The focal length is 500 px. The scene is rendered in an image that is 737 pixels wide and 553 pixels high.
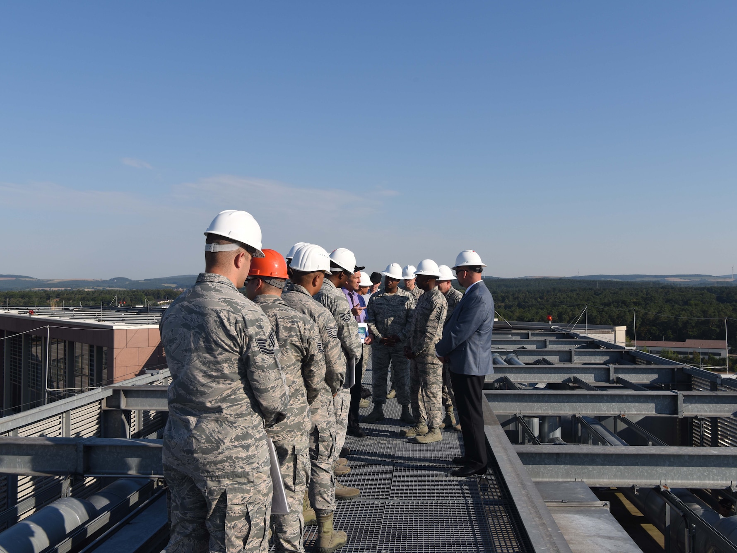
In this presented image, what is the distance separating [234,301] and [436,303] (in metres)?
3.46

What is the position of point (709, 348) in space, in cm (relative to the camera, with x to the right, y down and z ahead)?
(4214, 892, 6109)

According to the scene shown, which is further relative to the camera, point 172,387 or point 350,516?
point 350,516

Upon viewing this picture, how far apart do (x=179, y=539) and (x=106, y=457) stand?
267 centimetres

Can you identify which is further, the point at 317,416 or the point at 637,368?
the point at 637,368

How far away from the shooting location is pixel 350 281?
19.3 feet

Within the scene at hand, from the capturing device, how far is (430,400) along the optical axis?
5437mm

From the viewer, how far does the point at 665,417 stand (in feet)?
32.4

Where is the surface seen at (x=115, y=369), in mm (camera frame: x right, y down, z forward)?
(-8361, 3087, 16854)

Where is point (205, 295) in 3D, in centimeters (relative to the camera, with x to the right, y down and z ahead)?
(-73, 9, 228)

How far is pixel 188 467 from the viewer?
7.27 feet

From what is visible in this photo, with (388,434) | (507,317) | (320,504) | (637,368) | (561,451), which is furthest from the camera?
(507,317)

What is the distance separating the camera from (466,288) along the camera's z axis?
475 centimetres

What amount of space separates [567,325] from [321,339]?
2238 cm

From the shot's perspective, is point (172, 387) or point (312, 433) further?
point (312, 433)

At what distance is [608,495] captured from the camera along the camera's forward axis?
438 inches

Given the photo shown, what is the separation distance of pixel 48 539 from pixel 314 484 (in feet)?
6.76

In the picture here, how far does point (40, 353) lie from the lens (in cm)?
2082

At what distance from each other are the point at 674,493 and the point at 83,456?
5.15m

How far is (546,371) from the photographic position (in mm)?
8427

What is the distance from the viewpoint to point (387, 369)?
21.3 ft

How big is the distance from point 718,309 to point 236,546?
87.1m

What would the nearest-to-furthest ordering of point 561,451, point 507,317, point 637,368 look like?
point 561,451 < point 637,368 < point 507,317
